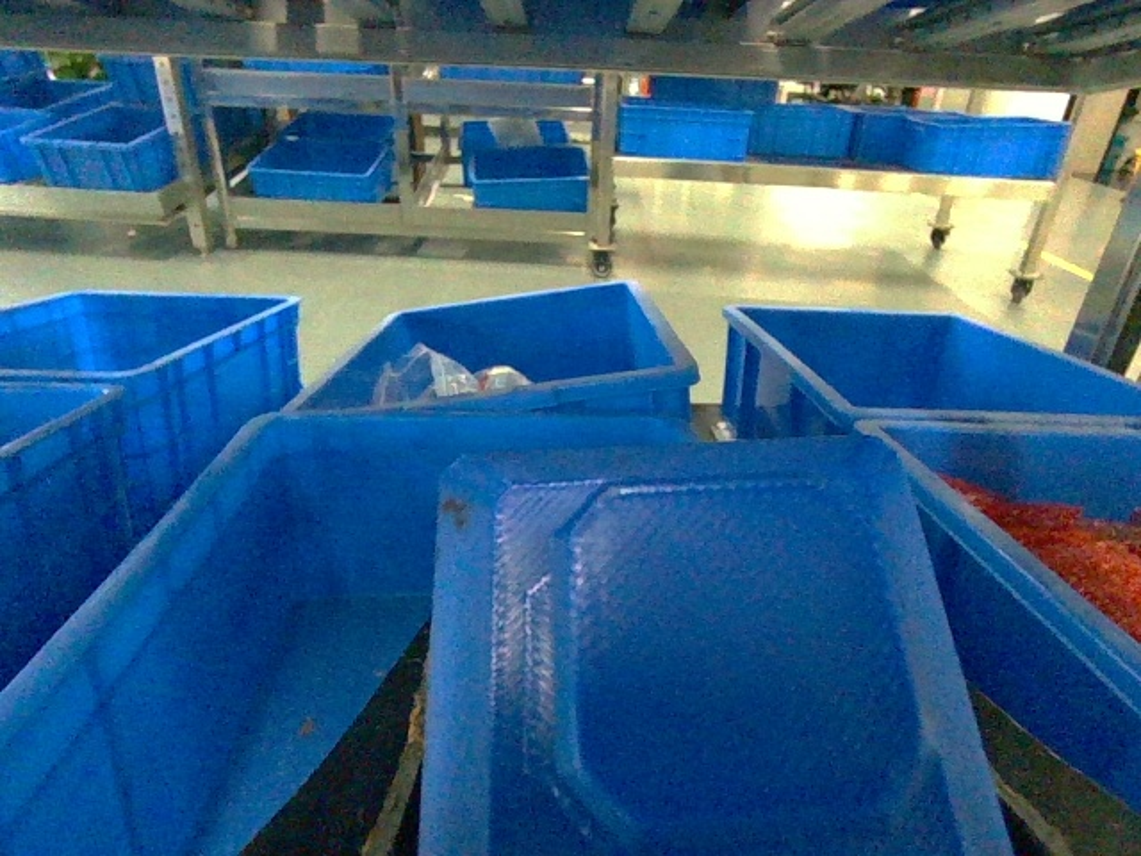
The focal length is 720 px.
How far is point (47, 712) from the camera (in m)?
0.254
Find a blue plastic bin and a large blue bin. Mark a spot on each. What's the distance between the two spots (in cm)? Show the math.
Blue plastic bin: pixel (696, 651), depth ~ 6.4 cm
Large blue bin: pixel (1052, 660), depth ~ 33.1 cm
Gap in the image plane ~ 22.1 cm
Depth gap = 33.1 - 6.4 = 26.7 cm
Straight-line distance = sqrt(gap in the image plane**2 + depth gap**2) = sqrt(22.1**2 + 26.7**2) = 34.7 cm
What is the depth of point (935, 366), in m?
1.044
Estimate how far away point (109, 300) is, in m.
0.959
